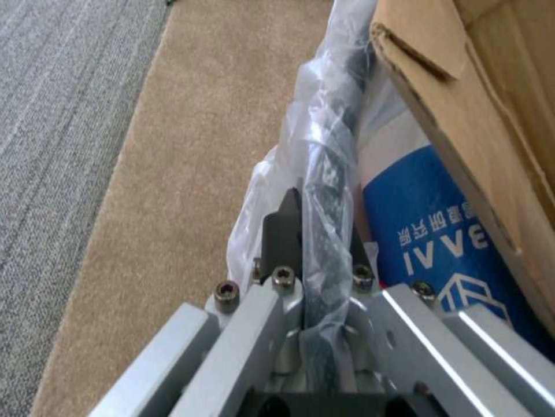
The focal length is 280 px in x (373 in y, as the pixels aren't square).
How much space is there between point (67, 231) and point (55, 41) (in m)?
0.340

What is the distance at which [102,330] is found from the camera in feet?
1.200

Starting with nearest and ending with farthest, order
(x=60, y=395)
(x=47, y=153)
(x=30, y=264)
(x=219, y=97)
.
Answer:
(x=60, y=395)
(x=30, y=264)
(x=47, y=153)
(x=219, y=97)

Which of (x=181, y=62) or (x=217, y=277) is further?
(x=181, y=62)

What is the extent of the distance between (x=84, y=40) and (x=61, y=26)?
0.057 m

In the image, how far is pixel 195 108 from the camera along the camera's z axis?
0.546 metres

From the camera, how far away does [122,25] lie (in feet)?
1.997

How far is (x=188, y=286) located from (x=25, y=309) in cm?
20.9

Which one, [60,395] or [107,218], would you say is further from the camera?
[107,218]

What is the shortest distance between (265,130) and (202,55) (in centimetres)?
20.2

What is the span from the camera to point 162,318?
385mm

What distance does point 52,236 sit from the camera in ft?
1.337

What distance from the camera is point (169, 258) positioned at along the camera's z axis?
1.377 ft

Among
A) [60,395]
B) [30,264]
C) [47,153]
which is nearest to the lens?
[60,395]

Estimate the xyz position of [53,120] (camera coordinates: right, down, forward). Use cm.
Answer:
(-39.2, -11.6, 48.5)

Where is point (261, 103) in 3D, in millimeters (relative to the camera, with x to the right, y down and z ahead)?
(-33, -164, 581)

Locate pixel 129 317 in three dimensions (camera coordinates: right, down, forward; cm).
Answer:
(-20.1, 11.0, 37.8)

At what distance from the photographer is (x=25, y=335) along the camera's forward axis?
356 millimetres

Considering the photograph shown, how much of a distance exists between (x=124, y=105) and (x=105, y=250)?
22.7cm

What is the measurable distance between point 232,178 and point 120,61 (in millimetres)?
312

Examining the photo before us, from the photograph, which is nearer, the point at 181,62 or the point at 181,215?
the point at 181,215

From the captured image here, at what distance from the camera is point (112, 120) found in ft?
1.660

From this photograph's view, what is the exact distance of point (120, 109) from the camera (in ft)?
1.701
